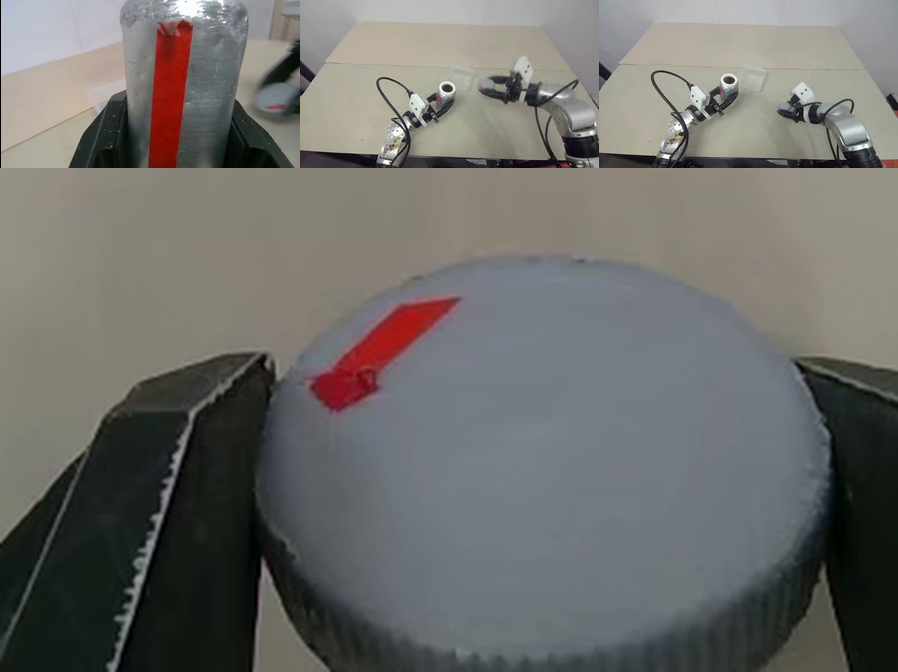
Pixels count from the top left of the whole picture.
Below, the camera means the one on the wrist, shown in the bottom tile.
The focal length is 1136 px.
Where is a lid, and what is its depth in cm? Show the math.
Position in the image: (541, 489)
Edge pixels: (258, 499), (828, 499)
Apparent size = 828 - 258 = 570 px
Physical size ≈ 4.3 cm
Distance = focal length * physical size / apparent size = 1136 * 4.3 / 570 = 8.6 cm
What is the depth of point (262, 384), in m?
0.10
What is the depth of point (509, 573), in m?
0.08
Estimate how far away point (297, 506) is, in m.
0.09
